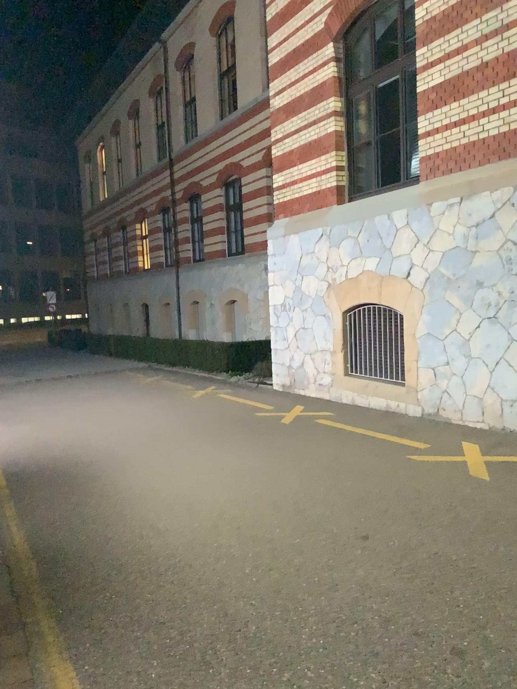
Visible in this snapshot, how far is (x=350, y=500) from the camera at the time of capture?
449 cm

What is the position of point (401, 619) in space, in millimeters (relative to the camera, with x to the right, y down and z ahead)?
(710, 1393, 2824)

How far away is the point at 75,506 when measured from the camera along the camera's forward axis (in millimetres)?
4723

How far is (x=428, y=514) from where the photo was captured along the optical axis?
410 centimetres

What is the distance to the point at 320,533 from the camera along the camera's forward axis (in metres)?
3.94

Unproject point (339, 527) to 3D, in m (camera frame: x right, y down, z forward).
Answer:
(0.57, 1.34, 4.01)

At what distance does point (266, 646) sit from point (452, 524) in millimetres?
1754

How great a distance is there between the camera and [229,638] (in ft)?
9.16

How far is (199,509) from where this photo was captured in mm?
4566

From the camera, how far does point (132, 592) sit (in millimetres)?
3311

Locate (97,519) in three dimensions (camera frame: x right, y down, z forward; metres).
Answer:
(-1.24, 1.41, 4.43)

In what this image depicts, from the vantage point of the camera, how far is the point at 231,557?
3.67 m

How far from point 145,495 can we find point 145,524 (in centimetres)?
65

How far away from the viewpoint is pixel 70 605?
10.6ft
